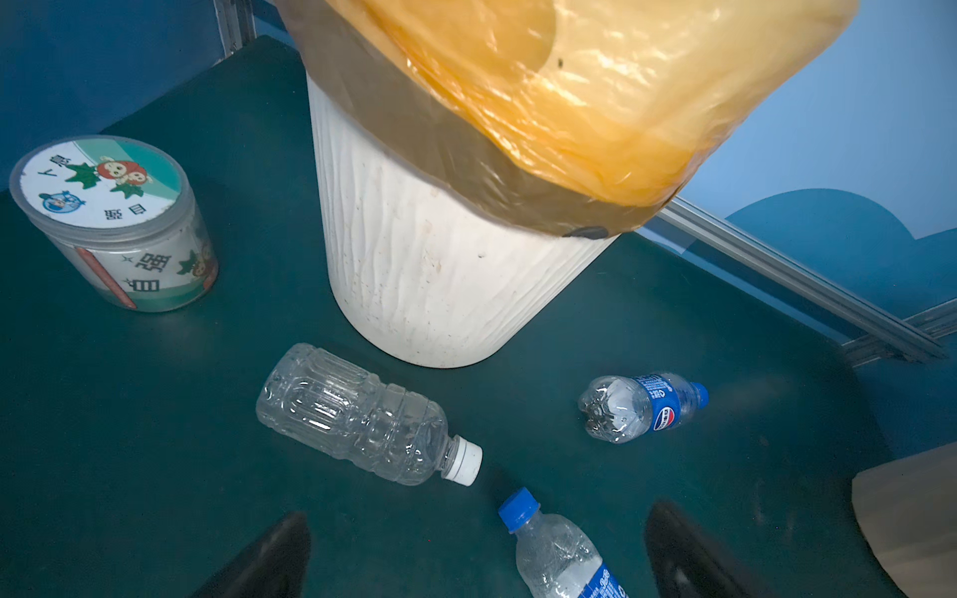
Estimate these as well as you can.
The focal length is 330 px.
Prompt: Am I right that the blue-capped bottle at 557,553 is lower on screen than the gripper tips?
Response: yes

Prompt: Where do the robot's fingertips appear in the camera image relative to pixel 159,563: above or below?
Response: above

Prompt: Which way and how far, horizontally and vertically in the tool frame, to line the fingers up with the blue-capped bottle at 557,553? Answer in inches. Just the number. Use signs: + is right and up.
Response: [2.4, -6.2]

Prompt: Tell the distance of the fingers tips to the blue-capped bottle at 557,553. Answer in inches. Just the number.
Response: 7.4

